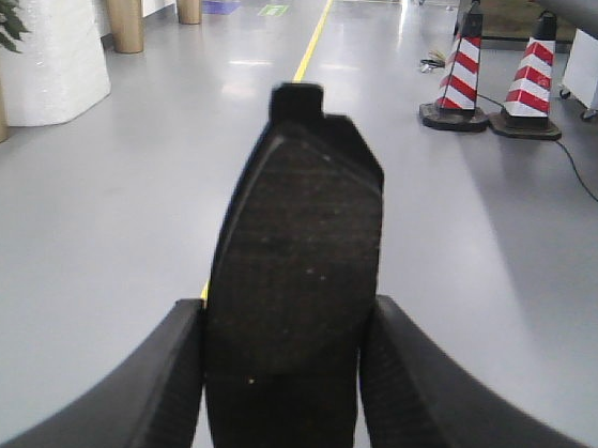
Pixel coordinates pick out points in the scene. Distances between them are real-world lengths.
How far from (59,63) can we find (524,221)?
2.449m

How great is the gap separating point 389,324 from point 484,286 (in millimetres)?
1851

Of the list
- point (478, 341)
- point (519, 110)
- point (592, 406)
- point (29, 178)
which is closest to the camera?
point (592, 406)

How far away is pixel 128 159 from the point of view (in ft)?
8.480

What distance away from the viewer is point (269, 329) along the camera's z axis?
0.395 ft

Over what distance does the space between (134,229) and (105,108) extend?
4.903ft

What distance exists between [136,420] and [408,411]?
0.042 m

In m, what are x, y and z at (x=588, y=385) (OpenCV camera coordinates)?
(0.782, 0.436, 1.476)

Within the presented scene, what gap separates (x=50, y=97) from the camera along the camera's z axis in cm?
285.4

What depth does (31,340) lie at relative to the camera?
4.979ft

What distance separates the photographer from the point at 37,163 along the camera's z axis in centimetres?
253.0

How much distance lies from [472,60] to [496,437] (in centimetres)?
323.0

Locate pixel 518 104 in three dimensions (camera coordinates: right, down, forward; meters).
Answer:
(1.246, -0.684, 3.032)

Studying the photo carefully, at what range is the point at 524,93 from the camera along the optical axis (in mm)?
3001

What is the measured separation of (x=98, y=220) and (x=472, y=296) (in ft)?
4.688

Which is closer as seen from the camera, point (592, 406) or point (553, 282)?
point (592, 406)

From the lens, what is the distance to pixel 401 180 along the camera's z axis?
2522 mm

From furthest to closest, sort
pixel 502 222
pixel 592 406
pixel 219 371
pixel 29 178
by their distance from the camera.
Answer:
pixel 29 178 → pixel 502 222 → pixel 592 406 → pixel 219 371

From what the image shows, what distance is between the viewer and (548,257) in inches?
78.86

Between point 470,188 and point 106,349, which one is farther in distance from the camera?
point 470,188

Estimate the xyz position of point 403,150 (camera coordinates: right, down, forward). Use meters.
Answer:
(0.559, -0.395, 2.820)

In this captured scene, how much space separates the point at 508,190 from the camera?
2.460 meters

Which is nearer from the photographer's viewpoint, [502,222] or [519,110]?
[502,222]
